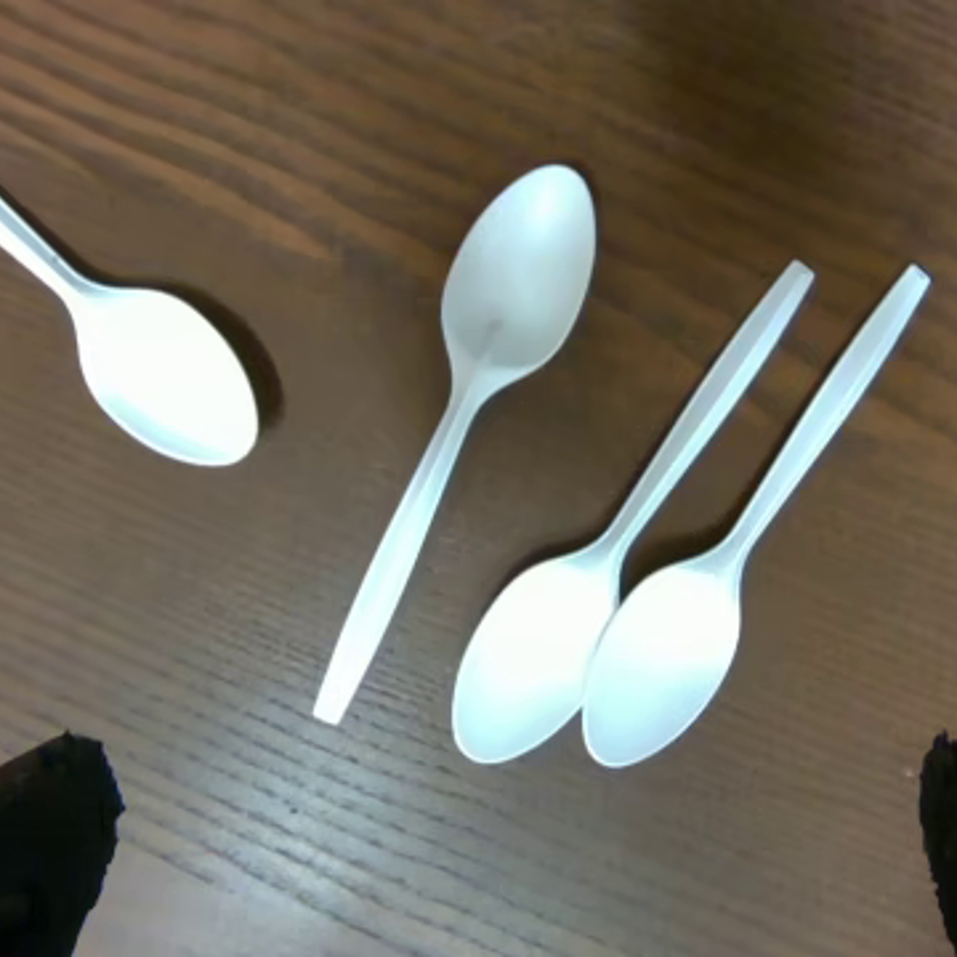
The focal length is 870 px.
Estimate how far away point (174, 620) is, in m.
0.247
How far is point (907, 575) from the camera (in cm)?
25.1
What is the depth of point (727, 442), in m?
0.250
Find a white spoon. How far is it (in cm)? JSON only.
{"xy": [671, 636], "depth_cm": 23.9}
